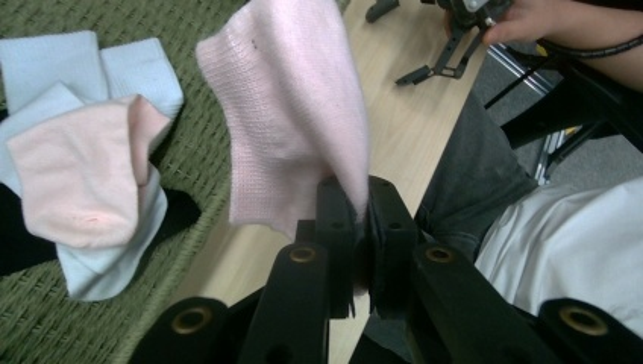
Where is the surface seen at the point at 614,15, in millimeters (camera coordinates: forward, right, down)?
(382, 342, -194)

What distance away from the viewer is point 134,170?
9.45 inches

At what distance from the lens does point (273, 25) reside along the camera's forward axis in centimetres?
8.6

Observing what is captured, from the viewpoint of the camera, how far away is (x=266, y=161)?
4.71 inches

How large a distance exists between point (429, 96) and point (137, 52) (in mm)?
317

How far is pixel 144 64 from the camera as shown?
289mm

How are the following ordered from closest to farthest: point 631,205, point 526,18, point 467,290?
1. point 467,290
2. point 526,18
3. point 631,205

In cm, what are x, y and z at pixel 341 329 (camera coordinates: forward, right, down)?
(33.4, 2.1, 15.0)

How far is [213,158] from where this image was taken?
1.004 ft

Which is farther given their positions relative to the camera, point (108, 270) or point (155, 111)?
point (155, 111)

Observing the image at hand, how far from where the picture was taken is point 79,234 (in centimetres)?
23.0

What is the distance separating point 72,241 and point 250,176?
0.18 meters

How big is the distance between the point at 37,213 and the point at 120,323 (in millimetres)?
108

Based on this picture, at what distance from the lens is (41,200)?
9.09 inches

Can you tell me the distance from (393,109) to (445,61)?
0.243 feet

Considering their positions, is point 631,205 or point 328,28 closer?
point 328,28

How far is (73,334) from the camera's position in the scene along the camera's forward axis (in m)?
0.26
